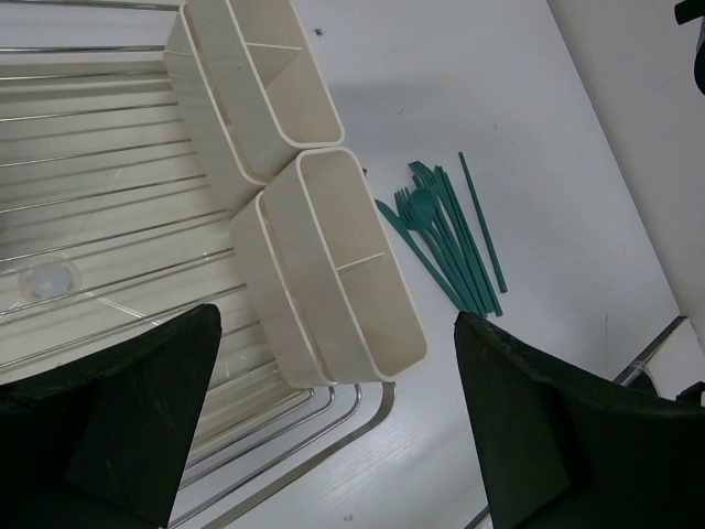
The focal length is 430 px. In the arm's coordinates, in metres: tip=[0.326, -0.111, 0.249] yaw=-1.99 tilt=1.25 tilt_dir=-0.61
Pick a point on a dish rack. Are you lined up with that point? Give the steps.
Dish rack: at (116, 239)
Spot straight below the gripper: (203, 367)
Error right in the picture ≈ -0.076 m
Error up in the picture ≈ 0.090 m
Picture right, in the arm's axes = (cos(yaw), sin(yaw)) = (cos(-1.99), sin(-1.99)) = (-0.407, -0.913)
Picture up, in the arm's axes = (-sin(yaw), cos(yaw)) = (0.913, -0.407)
Move = error right × picture right + error up × picture up = -0.076 × (-0.407, -0.913) + 0.090 × (0.913, -0.407) = (0.113, 0.033) m
Goal = tip + move = (0.326, -0.111) + (0.113, 0.033) = (0.439, -0.078) m
Length of the move = √(0.113² + 0.033²) = 0.118 m
Lined up (within 0.02 m)? 0.118 ≥ 0.02, so no
